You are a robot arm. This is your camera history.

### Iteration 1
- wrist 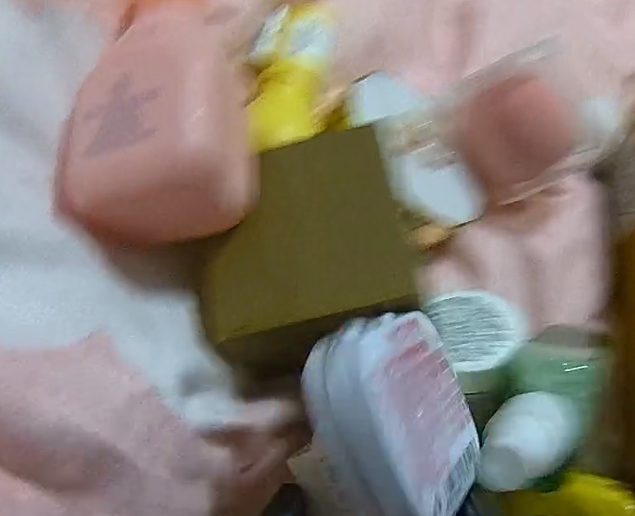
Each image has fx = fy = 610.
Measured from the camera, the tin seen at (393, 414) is 13 cm away.
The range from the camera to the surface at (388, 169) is 18 cm.
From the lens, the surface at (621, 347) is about 25 cm away.
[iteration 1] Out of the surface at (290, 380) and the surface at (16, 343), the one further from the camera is the surface at (290, 380).
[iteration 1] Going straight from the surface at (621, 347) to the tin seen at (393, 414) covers 17 cm.

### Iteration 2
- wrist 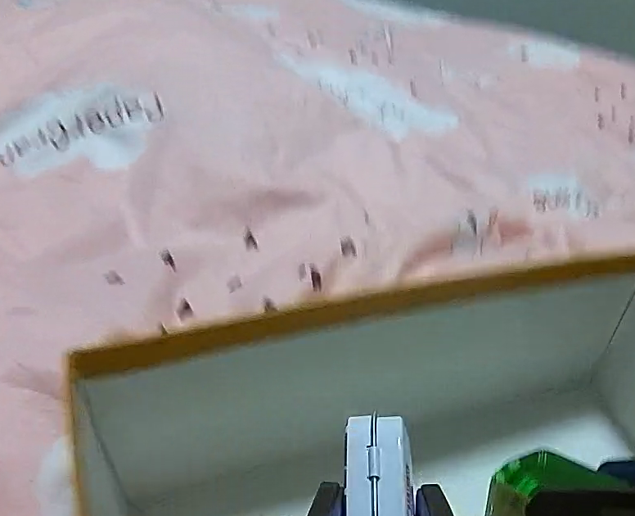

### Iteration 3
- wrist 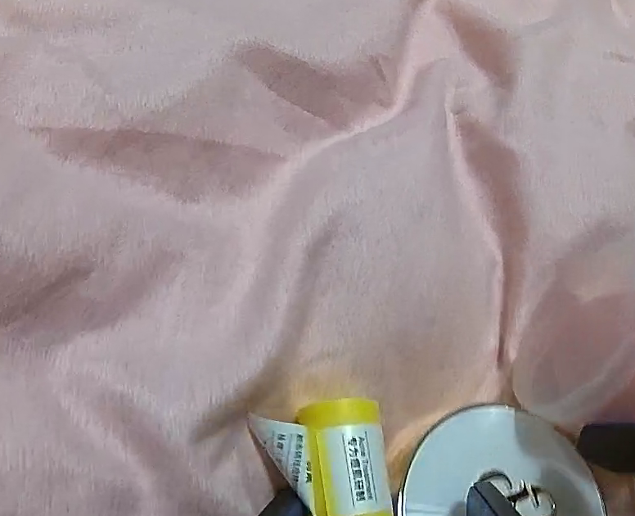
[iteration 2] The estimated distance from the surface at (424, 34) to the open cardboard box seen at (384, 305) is 91 cm.
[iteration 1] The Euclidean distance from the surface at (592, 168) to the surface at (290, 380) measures 22 cm.

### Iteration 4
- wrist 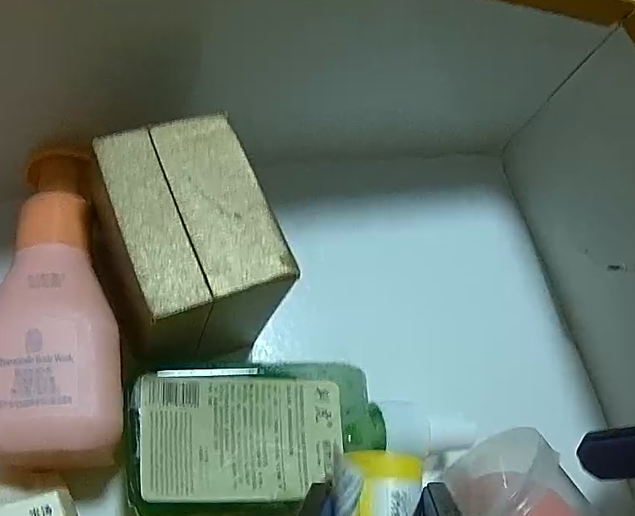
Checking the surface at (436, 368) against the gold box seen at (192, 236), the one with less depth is the gold box seen at (192, 236).
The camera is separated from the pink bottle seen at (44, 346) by 15 cm.
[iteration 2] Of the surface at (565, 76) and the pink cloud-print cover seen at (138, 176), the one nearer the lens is the pink cloud-print cover seen at (138, 176).
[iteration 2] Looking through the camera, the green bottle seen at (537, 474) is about 17 cm away.
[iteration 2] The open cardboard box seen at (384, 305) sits 25 cm from the camera.
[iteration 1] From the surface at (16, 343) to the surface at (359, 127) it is 12 cm.
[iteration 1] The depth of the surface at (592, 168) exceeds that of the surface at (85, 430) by 19 cm.
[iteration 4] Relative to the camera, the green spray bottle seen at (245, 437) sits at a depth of 17 cm.
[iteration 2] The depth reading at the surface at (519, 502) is 16 cm.
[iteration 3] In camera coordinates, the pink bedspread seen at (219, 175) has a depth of 18 cm.
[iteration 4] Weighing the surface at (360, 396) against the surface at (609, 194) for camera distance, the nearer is the surface at (360, 396).
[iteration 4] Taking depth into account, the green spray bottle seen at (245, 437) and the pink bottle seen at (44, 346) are 6 cm apart.
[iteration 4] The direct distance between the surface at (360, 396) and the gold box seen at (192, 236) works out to 7 cm.
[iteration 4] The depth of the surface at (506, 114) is 26 cm.
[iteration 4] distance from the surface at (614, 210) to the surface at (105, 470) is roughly 21 cm
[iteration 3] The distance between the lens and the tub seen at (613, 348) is 15 cm.
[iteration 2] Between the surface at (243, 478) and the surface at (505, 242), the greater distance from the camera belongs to the surface at (505, 242).
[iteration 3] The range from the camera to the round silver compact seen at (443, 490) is 15 cm.
